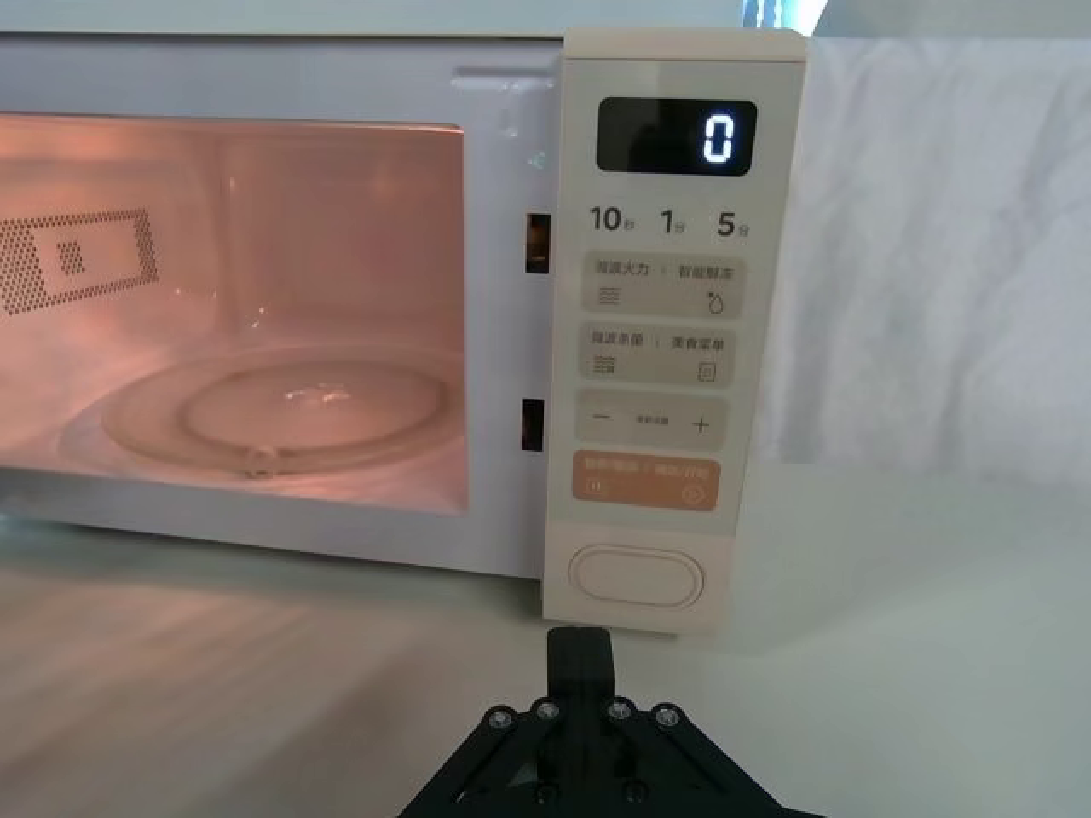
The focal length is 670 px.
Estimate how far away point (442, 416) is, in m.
0.436
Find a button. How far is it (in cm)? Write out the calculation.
Position in the image: (636, 576)
Edge pixels: (568, 568), (704, 582)
Apparent span = sqrt((704 - 568)^2 + (582 - 568)^2) = 137 px
Real span: about 5.8 cm
Distance = focal length * real span / apparent span = 670 * 5.8 / 137 = 28.4 cm
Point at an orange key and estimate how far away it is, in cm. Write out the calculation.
Position in the image: (646, 481)
Edge pixels: (573, 474), (718, 486)
Apparent span = sqrt((718 - 573)^2 + (486 - 474)^2) = 145 px
Real span: about 5.8 cm
Distance = focal length * real span / apparent span = 670 * 5.8 / 145 = 26.8 cm
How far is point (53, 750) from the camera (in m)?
0.243
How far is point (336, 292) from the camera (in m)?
0.581
